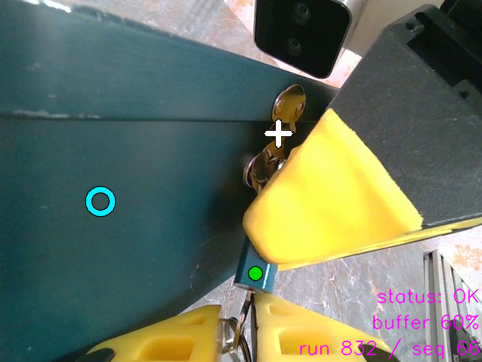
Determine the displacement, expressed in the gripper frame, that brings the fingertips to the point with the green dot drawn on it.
0.5 cm right / 1.7 cm up / 0.3 cm back
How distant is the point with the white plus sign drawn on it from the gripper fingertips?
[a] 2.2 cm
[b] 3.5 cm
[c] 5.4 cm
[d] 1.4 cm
c
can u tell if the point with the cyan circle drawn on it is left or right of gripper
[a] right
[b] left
b
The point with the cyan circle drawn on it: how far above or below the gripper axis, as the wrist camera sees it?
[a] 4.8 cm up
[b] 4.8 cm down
a
